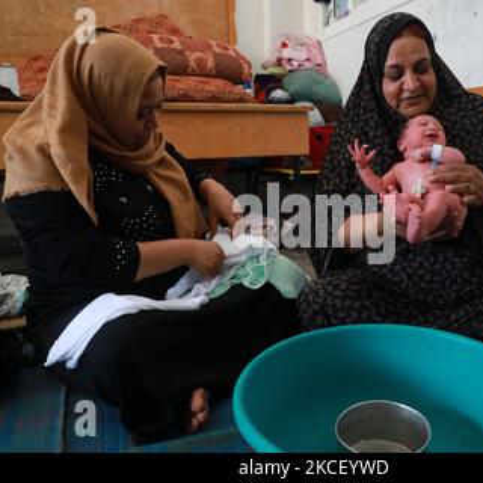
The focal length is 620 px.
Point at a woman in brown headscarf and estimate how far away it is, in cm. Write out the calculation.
Pixel: (127, 240)
Endpoints: (64, 44), (193, 430)
Size in pixels = √((193 − 64)² + (430 − 44)²) = 407 px
Real size ≈ 84.5 cm
Distance from the camera = focal length × real size ÷ size in pixels = 620 × 84.5 ÷ 407 = 128.7 cm
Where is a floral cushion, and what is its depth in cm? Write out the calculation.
Pixel: (196, 56)
Endpoints: (133, 36), (249, 70)
Size in pixels = √((249 − 133)² + (70 − 36)²) = 121 px
Real size ≈ 47.7 cm
Distance from the camera = focal length × real size ÷ size in pixels = 620 × 47.7 ÷ 121 = 244.4 cm
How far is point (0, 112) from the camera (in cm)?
187.0
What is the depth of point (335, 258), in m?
1.530
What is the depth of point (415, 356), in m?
1.164
